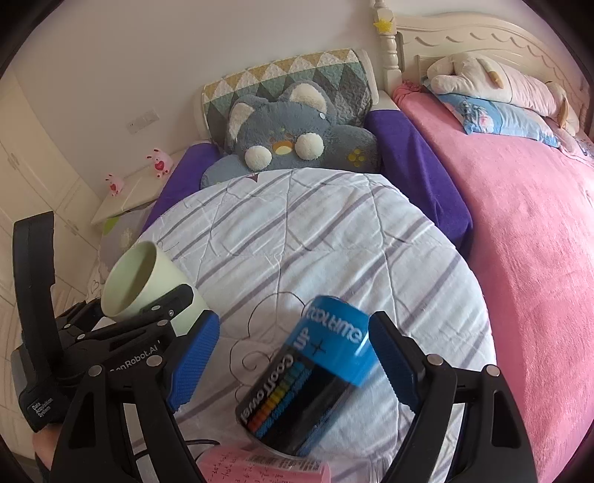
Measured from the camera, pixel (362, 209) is 25.3cm away.
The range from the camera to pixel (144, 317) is 12.5cm.
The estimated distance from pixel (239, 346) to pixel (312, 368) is 10.5cm.
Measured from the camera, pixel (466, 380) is 5.8cm away.
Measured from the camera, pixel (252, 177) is 34.9cm away.
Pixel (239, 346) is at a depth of 20.6cm.
